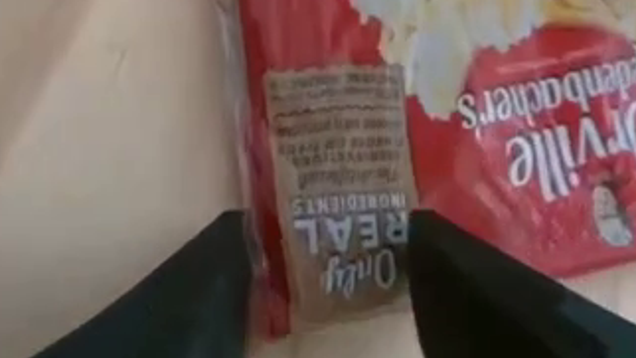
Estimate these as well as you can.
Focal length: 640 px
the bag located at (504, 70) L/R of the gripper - right
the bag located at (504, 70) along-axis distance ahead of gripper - 0.030 meters
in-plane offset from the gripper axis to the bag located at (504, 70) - right by 0.036 meters and up by 0.020 meters
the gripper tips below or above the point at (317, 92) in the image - below
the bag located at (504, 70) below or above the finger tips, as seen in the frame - above
